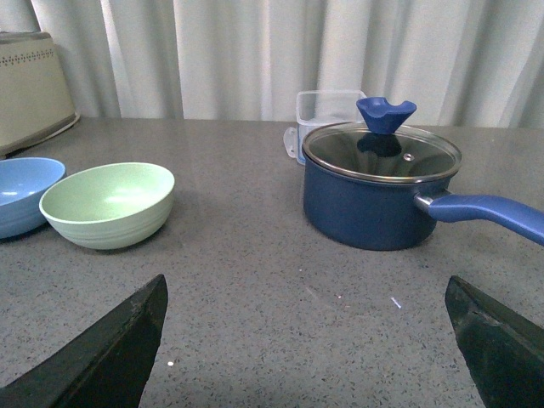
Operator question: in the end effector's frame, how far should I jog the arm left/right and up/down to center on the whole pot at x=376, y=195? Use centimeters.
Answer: right: 9.1 and down: 8.2
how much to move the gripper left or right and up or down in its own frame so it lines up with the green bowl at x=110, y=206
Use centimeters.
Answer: left: 21.1 and down: 13.9
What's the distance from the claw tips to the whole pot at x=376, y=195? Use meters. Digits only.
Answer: 0.244
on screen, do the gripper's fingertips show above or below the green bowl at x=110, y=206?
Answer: below
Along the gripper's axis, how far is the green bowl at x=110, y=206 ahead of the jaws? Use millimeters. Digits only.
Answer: 289
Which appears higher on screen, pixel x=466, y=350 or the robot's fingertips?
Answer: the robot's fingertips
